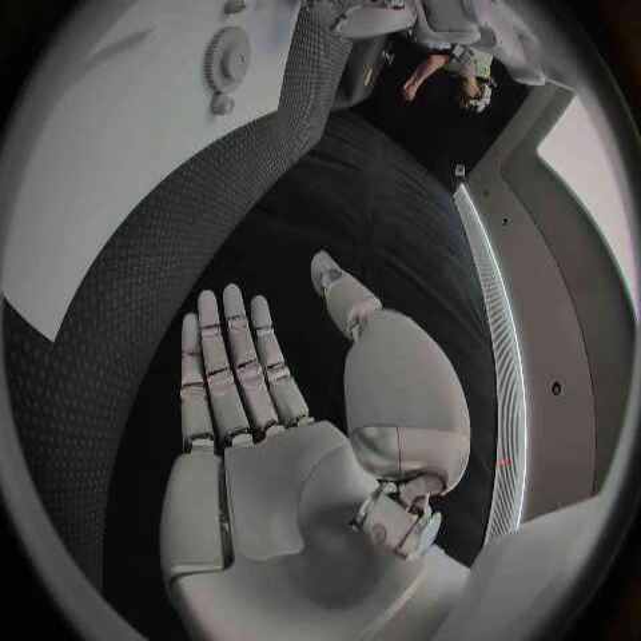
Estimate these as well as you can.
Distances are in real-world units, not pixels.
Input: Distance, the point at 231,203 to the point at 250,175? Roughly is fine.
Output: approx 6 centimetres
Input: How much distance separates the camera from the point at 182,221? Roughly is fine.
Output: Estimated at 16 centimetres.
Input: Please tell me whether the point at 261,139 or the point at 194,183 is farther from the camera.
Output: That would be the point at 261,139.
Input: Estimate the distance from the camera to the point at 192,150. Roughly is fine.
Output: That's 13 centimetres.
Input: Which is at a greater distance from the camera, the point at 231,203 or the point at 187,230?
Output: Probably the point at 231,203.
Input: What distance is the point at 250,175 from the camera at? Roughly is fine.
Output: I'd estimate 27 centimetres.
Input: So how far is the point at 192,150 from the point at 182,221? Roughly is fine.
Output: Around 7 centimetres, point to point.
